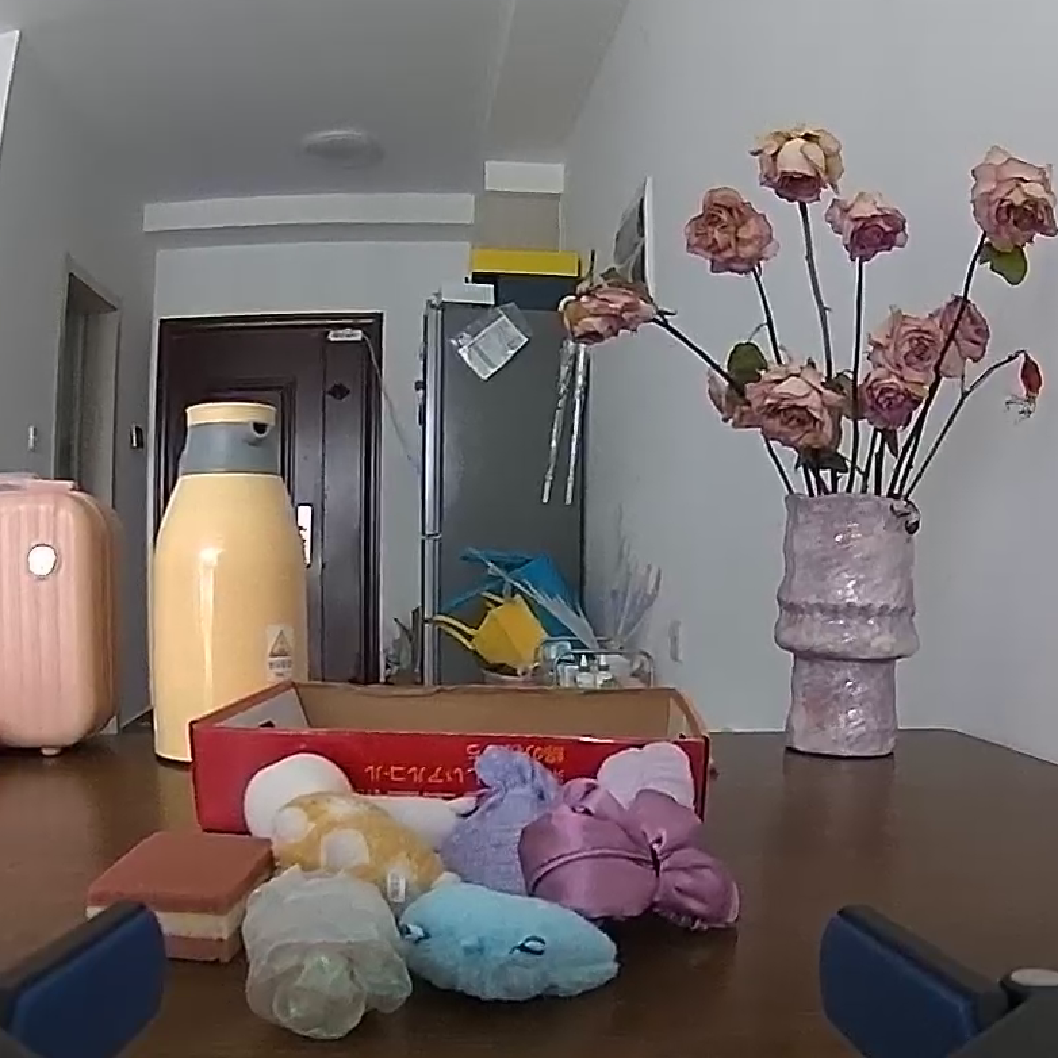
Give me the depth of the red cardboard box. (Unit: inches) Answer in a sentence.
The estimated depth of the red cardboard box from the camera is 24.1 inches.
Do you know how wide the light-blue plush at pixel (475, 940) is in inches? Tell me briefly.
The light-blue plush at pixel (475, 940) measures 1.7 inches across.
Could you check which is nearer to the camera, the light-blue plush at pixel (475, 940) or the purple plush at pixel (520, 788)? Answer in a sentence.
The light-blue plush at pixel (475, 940) and the purple plush at pixel (520, 788) differ in depth, and the closer of them is the light-blue plush.
